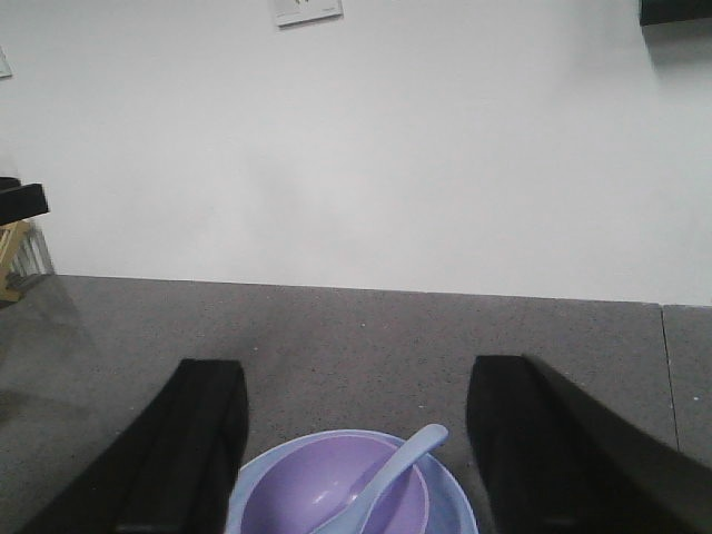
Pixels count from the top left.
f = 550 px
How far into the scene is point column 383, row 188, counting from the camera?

70.5 centimeters.

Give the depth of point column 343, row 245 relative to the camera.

77.1 centimeters.

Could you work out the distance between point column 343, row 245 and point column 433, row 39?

29.8 centimeters.

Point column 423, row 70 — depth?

61.6 centimeters.

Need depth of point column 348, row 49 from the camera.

63.9 centimeters.

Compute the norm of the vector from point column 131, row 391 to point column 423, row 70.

52.6 centimeters.

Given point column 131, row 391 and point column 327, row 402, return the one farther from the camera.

Point column 131, row 391.

